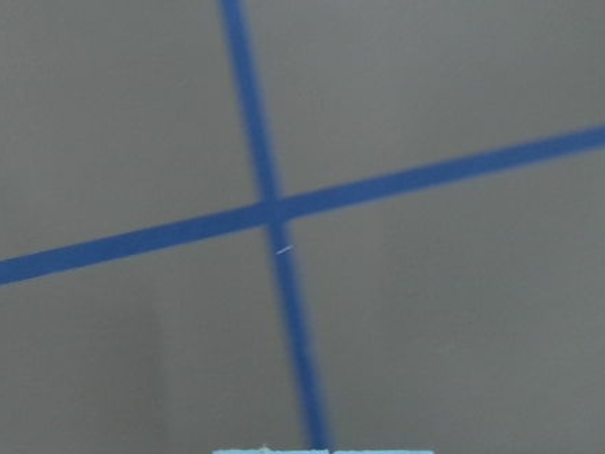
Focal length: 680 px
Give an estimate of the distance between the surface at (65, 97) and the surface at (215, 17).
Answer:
roughly 0.071 m
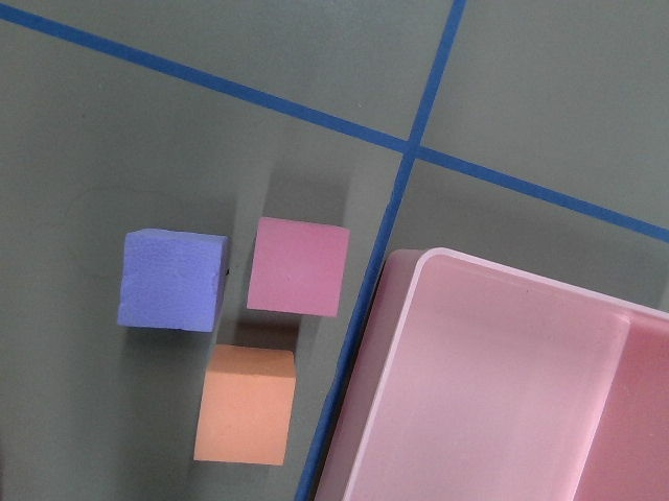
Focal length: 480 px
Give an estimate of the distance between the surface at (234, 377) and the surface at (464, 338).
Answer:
roughly 0.190 m
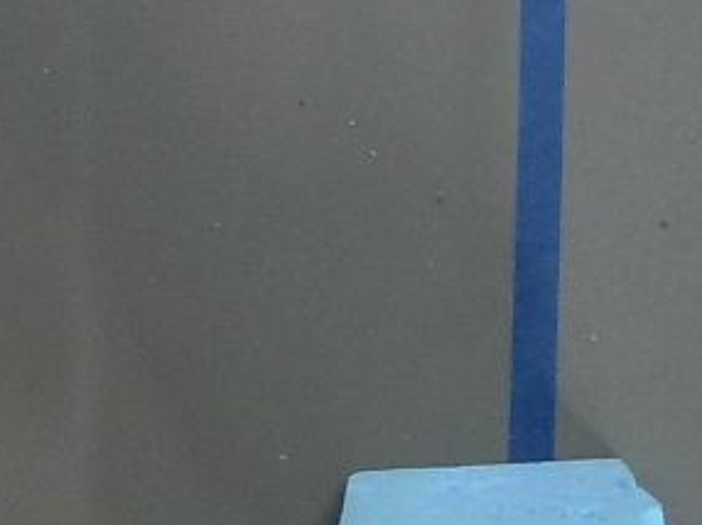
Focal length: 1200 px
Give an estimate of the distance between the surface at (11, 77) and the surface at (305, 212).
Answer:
roughly 0.068 m
